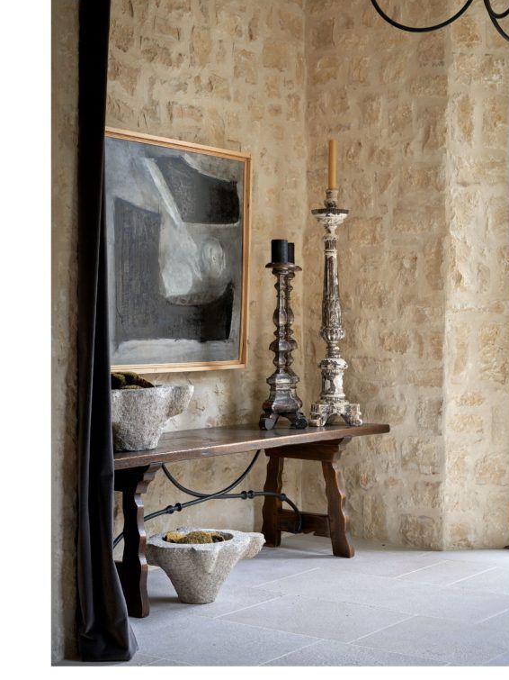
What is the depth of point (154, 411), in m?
3.850
